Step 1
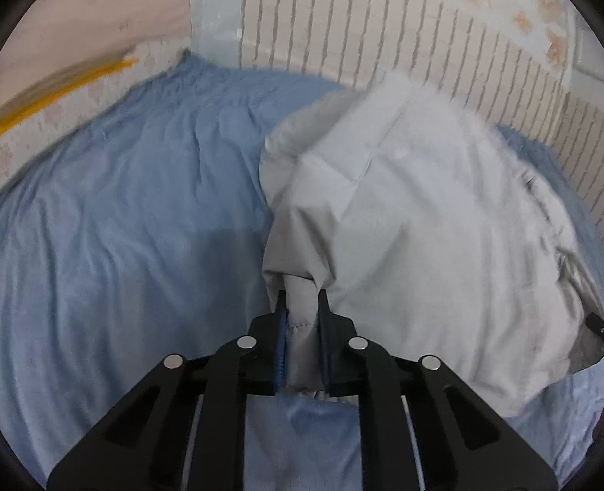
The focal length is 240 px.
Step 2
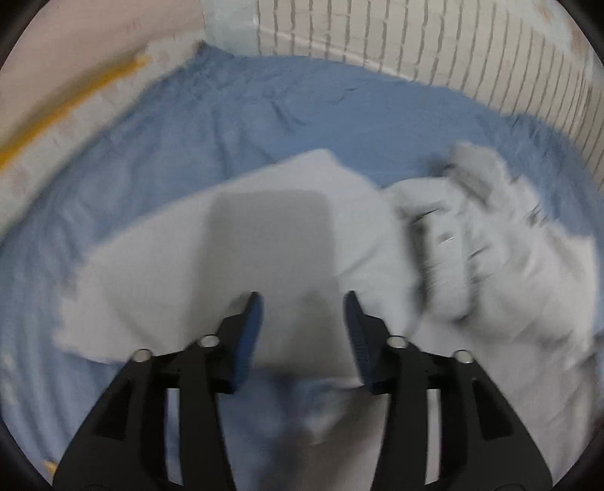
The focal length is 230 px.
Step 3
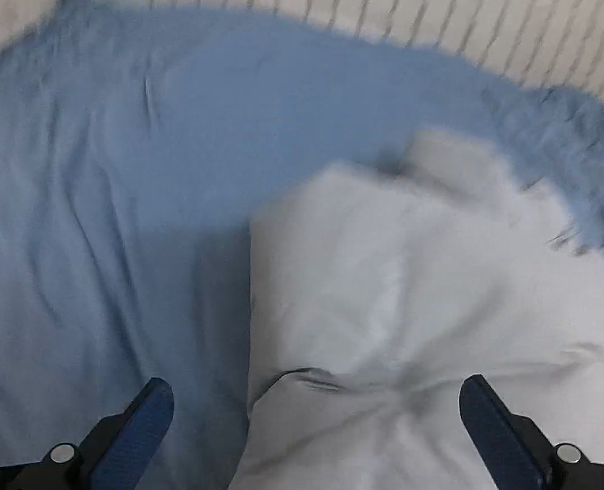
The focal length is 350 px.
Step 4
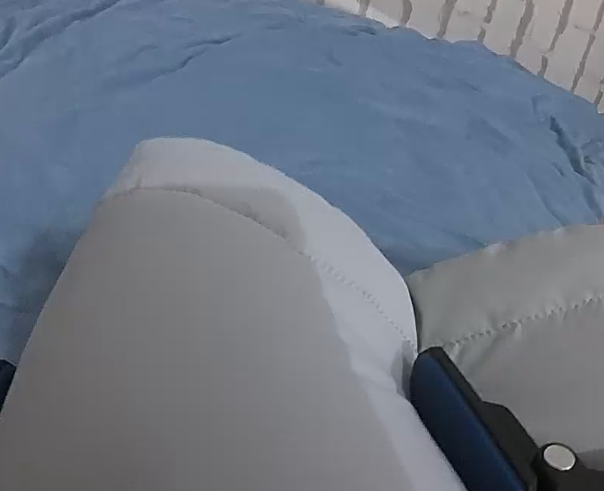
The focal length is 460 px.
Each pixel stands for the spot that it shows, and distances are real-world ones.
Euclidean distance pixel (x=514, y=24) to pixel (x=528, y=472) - 980 millimetres
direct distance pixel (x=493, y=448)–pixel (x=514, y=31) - 977 millimetres
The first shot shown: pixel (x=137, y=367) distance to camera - 166 millimetres
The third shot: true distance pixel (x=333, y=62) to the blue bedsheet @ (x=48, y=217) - 479 millimetres
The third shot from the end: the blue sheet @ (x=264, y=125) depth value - 400 millimetres
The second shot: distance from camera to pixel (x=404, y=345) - 76 millimetres
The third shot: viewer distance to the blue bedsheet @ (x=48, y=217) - 264 millimetres
